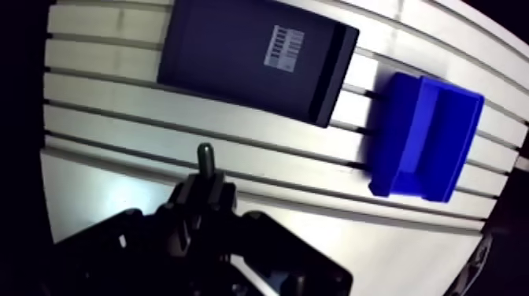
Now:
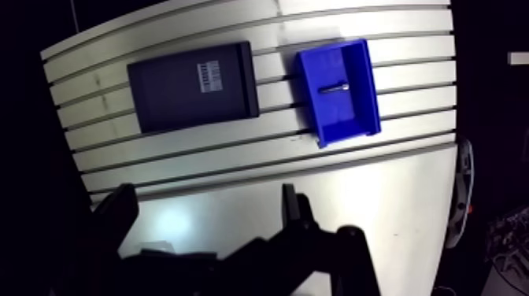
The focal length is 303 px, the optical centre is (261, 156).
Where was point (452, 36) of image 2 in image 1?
[526, 127]
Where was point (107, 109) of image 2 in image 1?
[119, 31]
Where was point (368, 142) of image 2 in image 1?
[412, 204]
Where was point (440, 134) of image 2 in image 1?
[472, 219]
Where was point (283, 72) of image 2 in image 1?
[371, 87]
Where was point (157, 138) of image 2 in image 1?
[166, 96]
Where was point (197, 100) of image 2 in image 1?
[252, 71]
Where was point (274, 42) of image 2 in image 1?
[378, 47]
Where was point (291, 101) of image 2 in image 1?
[363, 125]
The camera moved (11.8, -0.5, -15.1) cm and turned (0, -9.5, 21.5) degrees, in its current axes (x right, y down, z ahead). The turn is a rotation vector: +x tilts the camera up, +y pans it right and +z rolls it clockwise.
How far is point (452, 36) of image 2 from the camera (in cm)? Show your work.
In image 1: (526, 127)
Lens distortion: too large to triangulate
Estimated depth: about 45.3 cm
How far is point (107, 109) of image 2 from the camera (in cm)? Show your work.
In image 1: (119, 31)
Lens distortion: too large to triangulate
Estimated depth: about 51.1 cm
